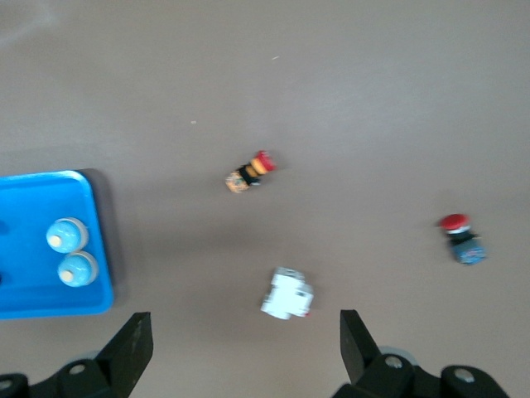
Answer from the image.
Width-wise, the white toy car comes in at 7 centimetres.
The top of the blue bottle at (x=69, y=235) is 4 centimetres above the table.
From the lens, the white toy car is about 53 centimetres away.
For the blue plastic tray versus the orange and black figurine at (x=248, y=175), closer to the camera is the orange and black figurine.
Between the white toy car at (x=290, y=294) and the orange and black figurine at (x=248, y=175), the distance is 21 centimetres.
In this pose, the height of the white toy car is 4 centimetres.
